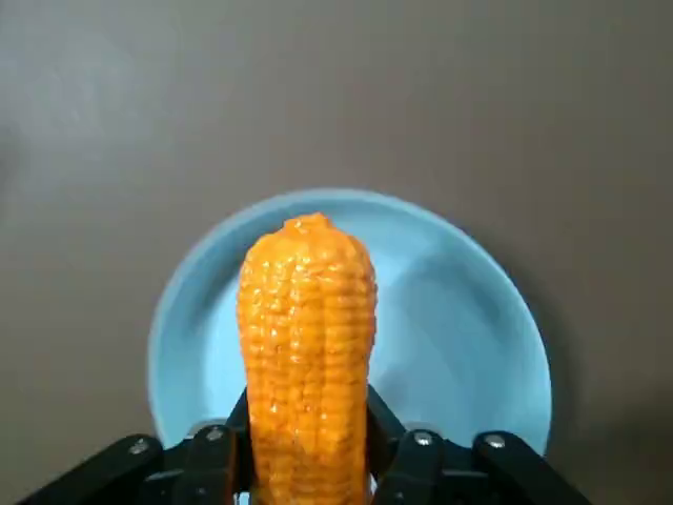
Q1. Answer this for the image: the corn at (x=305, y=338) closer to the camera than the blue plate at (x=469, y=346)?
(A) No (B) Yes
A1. B

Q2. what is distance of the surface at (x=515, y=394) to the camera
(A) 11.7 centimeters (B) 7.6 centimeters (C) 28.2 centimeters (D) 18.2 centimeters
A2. D

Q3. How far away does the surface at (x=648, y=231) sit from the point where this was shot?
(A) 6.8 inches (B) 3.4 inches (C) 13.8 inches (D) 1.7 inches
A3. A

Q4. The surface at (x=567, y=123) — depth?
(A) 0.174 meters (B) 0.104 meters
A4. A

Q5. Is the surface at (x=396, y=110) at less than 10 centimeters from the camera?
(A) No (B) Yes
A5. A

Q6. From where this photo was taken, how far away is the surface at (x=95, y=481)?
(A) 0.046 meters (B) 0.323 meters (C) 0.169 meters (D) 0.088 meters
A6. D

